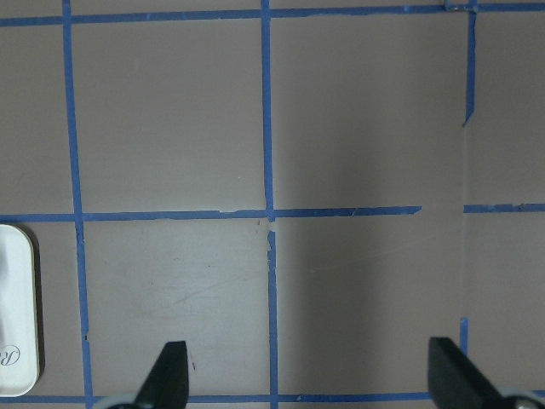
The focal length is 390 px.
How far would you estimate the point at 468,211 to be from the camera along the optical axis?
1.596 ft

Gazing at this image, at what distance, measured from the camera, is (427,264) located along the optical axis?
49.3 centimetres

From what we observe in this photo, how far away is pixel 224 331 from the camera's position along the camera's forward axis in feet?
1.655

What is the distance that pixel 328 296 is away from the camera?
498 millimetres

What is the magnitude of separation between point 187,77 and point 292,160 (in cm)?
16.2

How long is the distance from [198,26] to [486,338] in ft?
1.726

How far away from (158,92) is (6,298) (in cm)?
32.8

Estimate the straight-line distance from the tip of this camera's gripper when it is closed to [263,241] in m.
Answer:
0.335

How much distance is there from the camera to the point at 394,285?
496mm

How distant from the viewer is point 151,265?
49.9cm

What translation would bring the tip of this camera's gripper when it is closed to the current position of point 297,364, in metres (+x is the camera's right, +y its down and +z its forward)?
(0.017, 0.145, 0.346)

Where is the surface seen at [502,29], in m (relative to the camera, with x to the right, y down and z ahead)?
(0.272, -0.211, 0.468)

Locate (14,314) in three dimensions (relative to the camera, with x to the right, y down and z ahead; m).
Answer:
(-0.333, 0.139, 0.505)

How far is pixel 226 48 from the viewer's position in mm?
476

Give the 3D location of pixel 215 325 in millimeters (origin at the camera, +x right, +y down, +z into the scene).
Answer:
(-76, 153, 504)

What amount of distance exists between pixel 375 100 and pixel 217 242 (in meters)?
0.260

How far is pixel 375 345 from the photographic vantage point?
0.502m

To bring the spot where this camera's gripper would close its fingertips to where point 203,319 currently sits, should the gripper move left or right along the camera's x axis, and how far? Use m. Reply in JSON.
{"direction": "left", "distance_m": 0.104}

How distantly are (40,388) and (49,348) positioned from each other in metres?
0.057

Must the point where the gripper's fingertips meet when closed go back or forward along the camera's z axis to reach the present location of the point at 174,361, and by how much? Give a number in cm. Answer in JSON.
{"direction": "back", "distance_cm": 3.0}

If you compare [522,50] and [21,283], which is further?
[21,283]

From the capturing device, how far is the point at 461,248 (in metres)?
0.490

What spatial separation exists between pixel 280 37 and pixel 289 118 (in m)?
0.095
